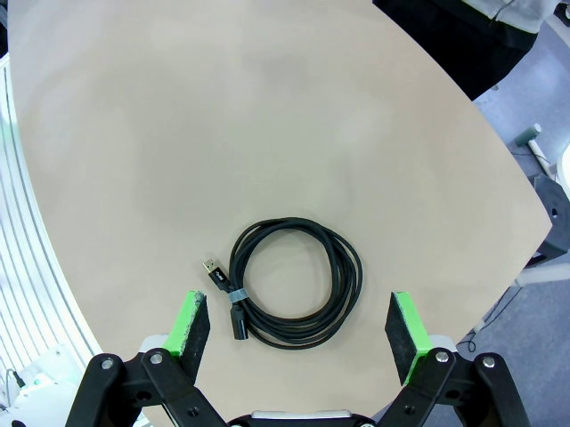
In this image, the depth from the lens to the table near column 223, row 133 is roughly 0.373 m.
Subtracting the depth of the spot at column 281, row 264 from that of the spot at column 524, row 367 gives 0.777 m.
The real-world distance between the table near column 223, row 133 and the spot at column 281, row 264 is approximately 0.170 m.
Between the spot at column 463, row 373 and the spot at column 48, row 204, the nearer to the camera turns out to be the spot at column 463, row 373.
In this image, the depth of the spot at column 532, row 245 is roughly 0.360 m.
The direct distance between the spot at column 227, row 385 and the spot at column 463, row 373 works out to 0.283 m.
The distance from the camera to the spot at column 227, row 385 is 0.311 m.
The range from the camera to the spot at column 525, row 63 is 1.542 m.
